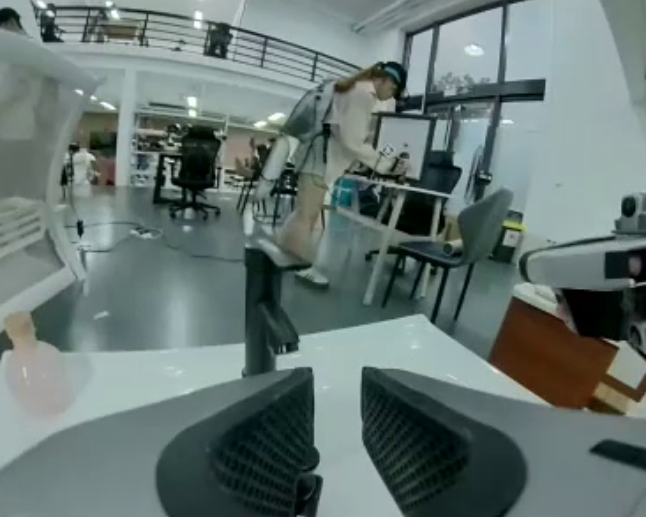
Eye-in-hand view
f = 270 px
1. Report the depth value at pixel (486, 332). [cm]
Roughly 149.6 cm from the viewpoint.
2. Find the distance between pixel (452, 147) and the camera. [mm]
The depth is 4083 mm.
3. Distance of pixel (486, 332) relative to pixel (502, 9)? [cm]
approx 516.4 cm
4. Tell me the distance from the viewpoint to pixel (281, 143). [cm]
That's 135.8 cm.
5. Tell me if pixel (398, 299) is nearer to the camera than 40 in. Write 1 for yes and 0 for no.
0
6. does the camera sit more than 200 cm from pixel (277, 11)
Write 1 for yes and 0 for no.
1
